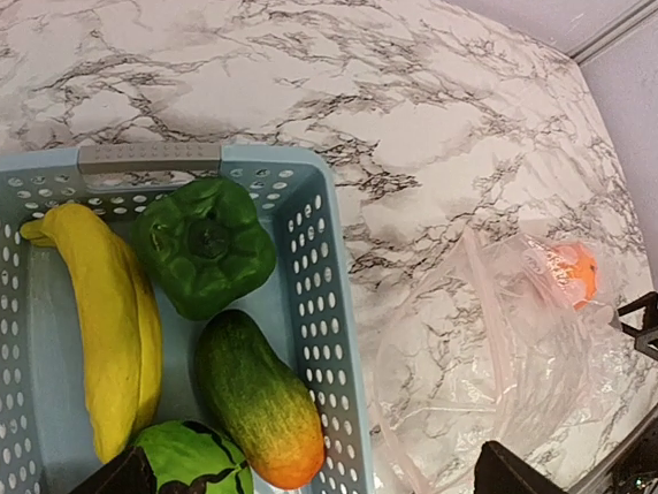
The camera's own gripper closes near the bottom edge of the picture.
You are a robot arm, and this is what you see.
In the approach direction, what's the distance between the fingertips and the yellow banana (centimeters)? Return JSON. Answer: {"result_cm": 9.6}
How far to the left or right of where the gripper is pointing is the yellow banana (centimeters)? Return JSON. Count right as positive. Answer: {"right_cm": -10.1}
